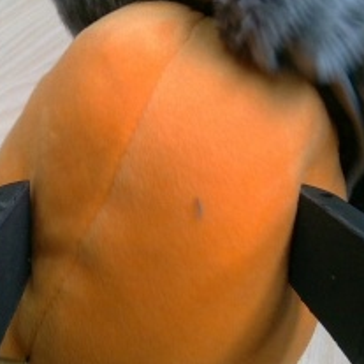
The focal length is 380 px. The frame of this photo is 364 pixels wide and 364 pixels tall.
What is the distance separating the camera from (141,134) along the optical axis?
7.8 cm

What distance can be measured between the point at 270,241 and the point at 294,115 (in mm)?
29

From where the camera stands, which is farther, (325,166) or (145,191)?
(325,166)

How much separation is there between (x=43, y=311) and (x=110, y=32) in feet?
0.21

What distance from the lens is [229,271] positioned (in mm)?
84

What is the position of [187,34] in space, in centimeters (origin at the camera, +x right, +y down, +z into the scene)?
(0.1, -3.4, 8.8)

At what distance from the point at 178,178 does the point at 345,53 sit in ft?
0.20

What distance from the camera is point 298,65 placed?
9.0cm

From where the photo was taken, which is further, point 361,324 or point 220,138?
point 220,138

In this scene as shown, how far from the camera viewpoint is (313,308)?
88 millimetres

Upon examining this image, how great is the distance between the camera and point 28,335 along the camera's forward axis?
0.271ft

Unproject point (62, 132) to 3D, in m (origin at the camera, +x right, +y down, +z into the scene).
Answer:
(-0.026, -0.011, 0.081)

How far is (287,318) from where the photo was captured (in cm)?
9.9

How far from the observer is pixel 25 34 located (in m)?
0.30

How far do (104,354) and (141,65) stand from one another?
0.06 metres

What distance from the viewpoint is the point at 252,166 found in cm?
9.8
